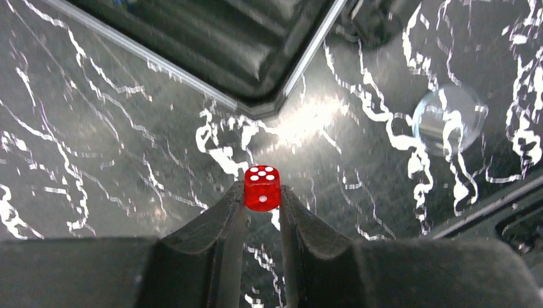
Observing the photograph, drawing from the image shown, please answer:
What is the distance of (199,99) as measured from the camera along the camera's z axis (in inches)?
8.98

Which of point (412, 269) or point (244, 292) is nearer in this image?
point (412, 269)

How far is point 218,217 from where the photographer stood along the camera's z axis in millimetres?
95

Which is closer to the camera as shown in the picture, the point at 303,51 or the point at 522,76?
the point at 303,51

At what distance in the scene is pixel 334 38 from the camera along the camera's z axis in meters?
0.224

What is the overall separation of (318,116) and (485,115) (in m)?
0.160

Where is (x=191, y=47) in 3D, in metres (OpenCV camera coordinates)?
(-0.051, -0.074, 0.187)

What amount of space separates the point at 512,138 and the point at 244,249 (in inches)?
11.11

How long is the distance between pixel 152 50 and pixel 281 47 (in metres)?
0.085

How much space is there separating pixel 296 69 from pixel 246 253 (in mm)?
184

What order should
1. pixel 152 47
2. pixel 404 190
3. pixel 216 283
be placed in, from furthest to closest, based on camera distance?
pixel 404 190
pixel 152 47
pixel 216 283

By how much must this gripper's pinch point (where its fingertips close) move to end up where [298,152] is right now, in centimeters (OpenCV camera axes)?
(3.1, -2.2, 10.0)

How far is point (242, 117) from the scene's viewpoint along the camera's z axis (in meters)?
0.236

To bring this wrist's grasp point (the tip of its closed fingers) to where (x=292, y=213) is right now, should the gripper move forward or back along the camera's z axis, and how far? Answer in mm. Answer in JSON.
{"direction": "back", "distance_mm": 49}

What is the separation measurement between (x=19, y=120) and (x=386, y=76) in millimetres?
305

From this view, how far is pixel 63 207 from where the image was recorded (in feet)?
0.802

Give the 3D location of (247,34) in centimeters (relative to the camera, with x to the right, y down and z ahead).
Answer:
(-1.4, -8.8, 20.1)

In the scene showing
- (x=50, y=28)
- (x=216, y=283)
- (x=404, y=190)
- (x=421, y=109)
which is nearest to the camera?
(x=216, y=283)

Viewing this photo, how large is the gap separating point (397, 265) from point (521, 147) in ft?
1.101

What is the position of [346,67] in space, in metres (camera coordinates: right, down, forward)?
(0.067, -0.075, 0.231)

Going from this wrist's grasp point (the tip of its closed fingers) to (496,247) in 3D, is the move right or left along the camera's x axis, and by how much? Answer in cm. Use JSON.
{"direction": "right", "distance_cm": 3.0}

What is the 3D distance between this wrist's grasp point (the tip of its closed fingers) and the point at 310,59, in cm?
8.9

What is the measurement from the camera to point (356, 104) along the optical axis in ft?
0.793

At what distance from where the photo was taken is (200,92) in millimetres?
227

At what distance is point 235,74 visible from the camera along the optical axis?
0.195 m

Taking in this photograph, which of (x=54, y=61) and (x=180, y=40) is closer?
(x=180, y=40)

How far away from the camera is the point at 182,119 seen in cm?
23.1
